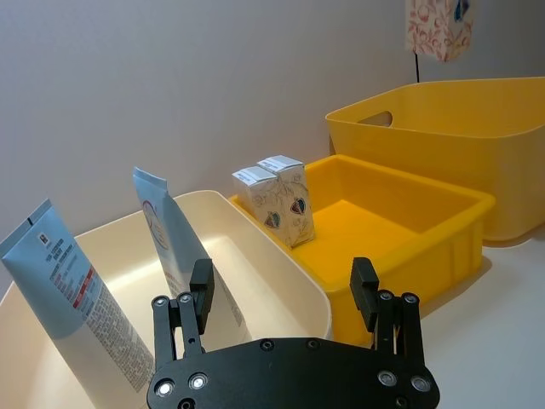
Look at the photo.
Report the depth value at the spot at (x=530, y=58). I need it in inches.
26.1 in.

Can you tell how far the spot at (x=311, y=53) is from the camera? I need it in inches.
19.1 in.

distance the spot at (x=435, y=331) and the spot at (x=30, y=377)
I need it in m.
0.360 m.

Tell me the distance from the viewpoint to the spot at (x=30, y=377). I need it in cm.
30.6 cm.

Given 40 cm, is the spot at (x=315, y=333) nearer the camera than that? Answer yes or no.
Yes.

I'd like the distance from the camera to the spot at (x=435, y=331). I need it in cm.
26.4 cm.

